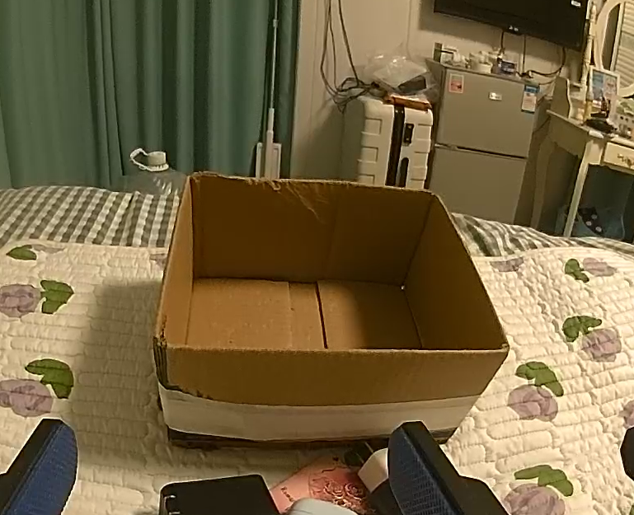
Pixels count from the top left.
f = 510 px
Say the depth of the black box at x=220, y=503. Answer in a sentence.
The black box at x=220, y=503 appears at a camera distance of 10.3 inches.
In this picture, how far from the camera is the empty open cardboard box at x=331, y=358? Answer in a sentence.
Relative to the camera, the empty open cardboard box at x=331, y=358 sits at a depth of 10.8 inches.
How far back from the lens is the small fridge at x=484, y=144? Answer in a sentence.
Relative to the camera, the small fridge at x=484, y=144 sits at a depth of 72.6 inches.
